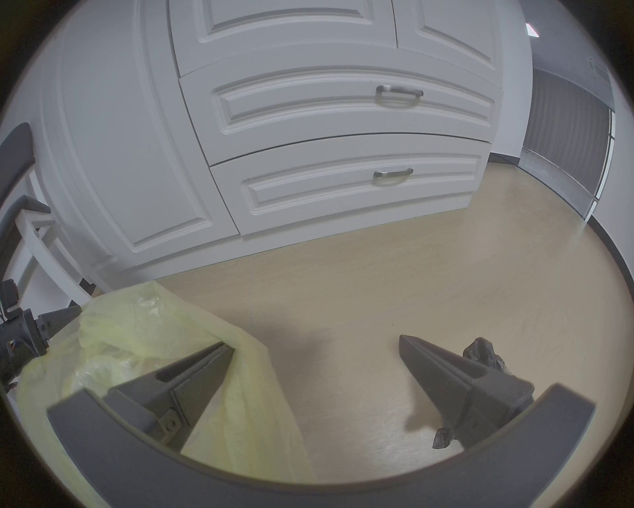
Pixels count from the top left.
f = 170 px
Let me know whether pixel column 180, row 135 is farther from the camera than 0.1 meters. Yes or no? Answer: Yes.
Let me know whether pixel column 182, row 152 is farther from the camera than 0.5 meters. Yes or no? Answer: No.
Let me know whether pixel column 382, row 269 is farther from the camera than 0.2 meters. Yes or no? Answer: Yes.
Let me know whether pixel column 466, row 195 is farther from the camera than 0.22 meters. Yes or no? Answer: Yes.
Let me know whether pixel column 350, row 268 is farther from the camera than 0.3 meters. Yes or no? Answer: Yes.
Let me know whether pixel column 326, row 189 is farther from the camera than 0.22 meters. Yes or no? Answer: Yes.
